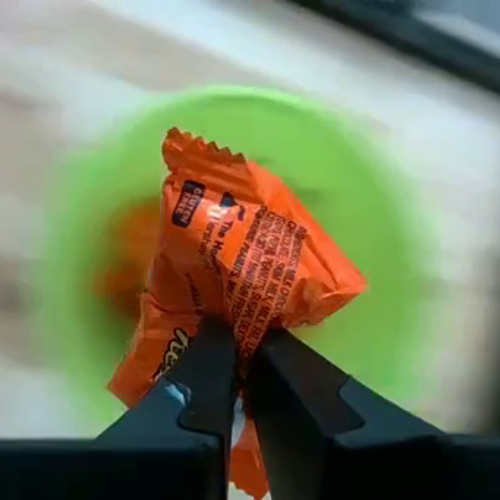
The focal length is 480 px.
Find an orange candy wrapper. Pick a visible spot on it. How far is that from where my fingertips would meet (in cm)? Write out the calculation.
Where the fingertips would meet: at (249, 342), depth ~ 10.9 cm
Orange candy wrapper: at (251, 266), depth ~ 9.3 cm
Ahead = object depth - fingertip depth = 9.3 - 10.9 = -1.6 cm
Right of the fingertips ~ -0.1 cm
Down from the fingertips ~ -1.8 cm
Straight-line distance = sqrt(ahead**2 + right**2 + down**2) = sqrt((-1.6)**2 + (-0.1)**2 + (-1.8)**2) = 2.4 cm
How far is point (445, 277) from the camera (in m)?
0.31
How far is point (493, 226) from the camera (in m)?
0.32
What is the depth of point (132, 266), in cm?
25.6
